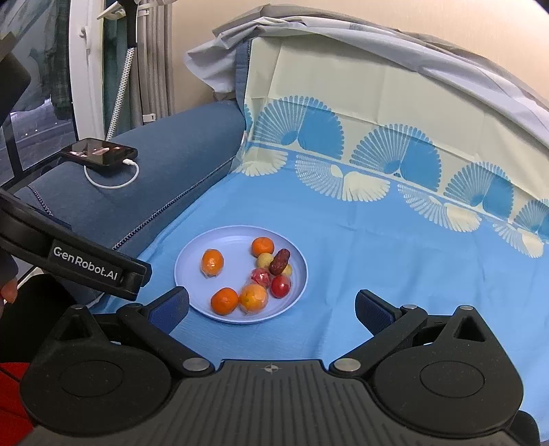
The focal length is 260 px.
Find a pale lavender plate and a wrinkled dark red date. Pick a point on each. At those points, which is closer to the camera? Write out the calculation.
Pale lavender plate: at (231, 240), depth ≈ 44.5 cm
Wrinkled dark red date: at (281, 259), depth ≈ 37.5 cm
Depths: 37.5 < 44.5
Closer: wrinkled dark red date
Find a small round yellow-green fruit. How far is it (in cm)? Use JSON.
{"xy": [264, 260], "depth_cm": 39.5}
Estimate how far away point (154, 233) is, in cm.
43.4
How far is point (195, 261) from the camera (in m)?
0.398
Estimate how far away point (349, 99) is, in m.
0.622
